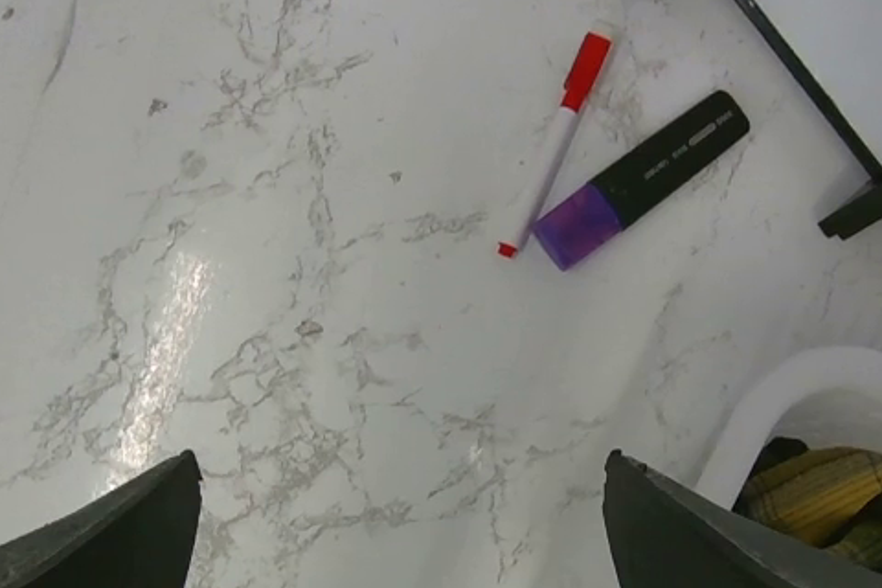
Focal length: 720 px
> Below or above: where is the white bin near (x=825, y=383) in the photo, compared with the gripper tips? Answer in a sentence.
In the photo, the white bin near (x=825, y=383) is above the gripper tips.
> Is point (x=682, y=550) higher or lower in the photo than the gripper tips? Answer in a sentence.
In the photo, point (x=682, y=550) appears lower than the gripper tips.
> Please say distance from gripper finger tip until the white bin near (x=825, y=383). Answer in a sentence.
The gap from the gripper tips to the white bin near (x=825, y=383) is around 162 mm.
